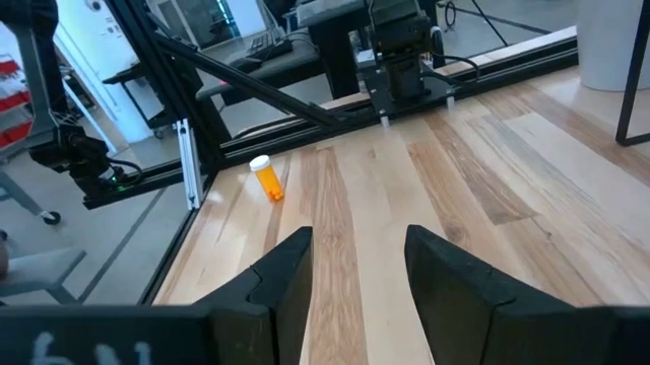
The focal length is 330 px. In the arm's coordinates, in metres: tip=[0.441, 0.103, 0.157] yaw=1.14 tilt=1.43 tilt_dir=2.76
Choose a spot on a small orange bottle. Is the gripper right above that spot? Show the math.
Small orange bottle: at (260, 163)
Spot straight below the gripper: below the image
Error right in the image ≈ -0.132 m
Error up in the image ≈ 0.296 m
Image right, in the arm's axes = (cos(yaw), sin(yaw)) = (cos(1.14), sin(1.14)) = (0.418, 0.909)
Image up, in the arm's axes = (-sin(yaw), cos(yaw)) = (-0.909, 0.418)
Move = error right × image right + error up × image up = -0.132 × (0.418, 0.909) + 0.296 × (-0.909, 0.418) = (-0.324, 0.004) m
Target = tip + move = (0.441, 0.103) + (-0.324, 0.004) = (0.117, 0.107) m
Distance to move = √((-0.324)² + 0.004²) = 0.324 m
Lined up (within 0.02 m)? 0.324 ≥ 0.02, so no
